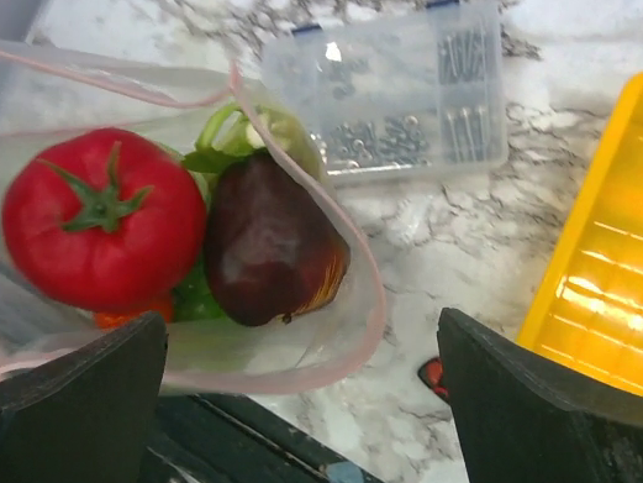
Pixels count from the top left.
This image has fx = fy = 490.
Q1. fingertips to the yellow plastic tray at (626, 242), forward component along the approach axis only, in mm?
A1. 163

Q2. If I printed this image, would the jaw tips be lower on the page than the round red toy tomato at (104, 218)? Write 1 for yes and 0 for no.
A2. 1

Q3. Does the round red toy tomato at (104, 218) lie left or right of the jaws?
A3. left

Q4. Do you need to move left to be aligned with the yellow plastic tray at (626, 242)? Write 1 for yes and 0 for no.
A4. 0

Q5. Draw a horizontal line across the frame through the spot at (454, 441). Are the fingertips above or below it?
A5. above

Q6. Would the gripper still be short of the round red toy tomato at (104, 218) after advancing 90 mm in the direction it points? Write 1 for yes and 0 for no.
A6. 0

